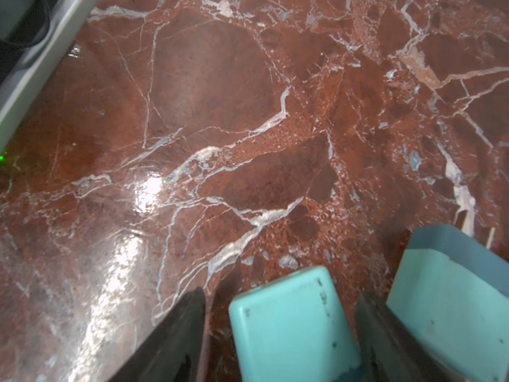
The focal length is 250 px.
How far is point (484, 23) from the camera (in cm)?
19.4
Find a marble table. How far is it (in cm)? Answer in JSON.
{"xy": [238, 86], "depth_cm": 14.9}
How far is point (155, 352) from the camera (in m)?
0.065
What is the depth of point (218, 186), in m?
0.128
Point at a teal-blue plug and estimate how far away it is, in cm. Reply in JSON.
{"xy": [293, 332], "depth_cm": 8.8}
